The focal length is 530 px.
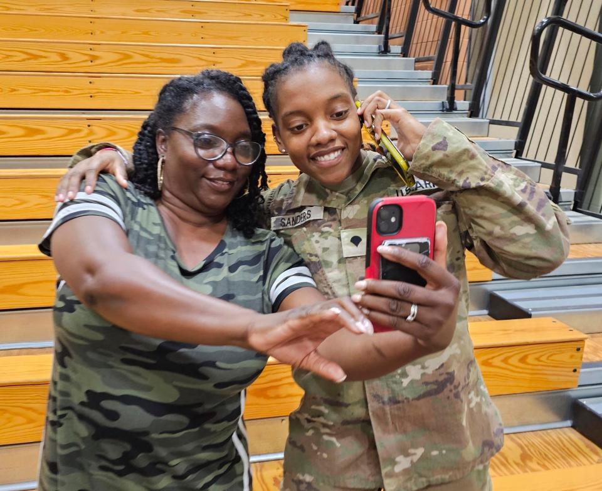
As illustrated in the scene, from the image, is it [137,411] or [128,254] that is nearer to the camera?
[128,254]

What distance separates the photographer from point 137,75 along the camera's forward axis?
101 inches

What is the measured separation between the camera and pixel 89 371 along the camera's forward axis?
2.24 feet

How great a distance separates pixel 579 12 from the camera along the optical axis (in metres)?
3.32

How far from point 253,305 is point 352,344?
0.15 meters

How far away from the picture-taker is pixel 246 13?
3428 millimetres

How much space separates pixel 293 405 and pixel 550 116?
3018mm

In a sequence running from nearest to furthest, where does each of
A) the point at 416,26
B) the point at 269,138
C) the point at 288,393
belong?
the point at 288,393 < the point at 269,138 < the point at 416,26

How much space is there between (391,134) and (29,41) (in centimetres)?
182

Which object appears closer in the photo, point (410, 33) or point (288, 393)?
point (288, 393)

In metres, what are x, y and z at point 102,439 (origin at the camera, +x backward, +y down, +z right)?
(-0.69, 0.25, -0.26)

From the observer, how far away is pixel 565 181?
133 inches

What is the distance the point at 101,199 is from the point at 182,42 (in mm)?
2648

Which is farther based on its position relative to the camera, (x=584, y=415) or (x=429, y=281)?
(x=584, y=415)

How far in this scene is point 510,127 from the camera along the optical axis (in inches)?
151

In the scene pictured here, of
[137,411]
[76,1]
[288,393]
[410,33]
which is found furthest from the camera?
[410,33]

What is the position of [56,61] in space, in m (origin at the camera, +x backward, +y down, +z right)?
(-2.64, -0.91, -1.22)

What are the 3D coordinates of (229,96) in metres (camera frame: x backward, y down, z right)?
(-0.80, -0.22, -0.11)

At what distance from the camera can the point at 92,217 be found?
627 mm

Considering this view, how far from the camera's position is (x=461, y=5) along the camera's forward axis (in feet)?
13.5

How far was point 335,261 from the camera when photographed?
84cm

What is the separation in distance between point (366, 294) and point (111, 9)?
3.34m

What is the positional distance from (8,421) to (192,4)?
2.81 m
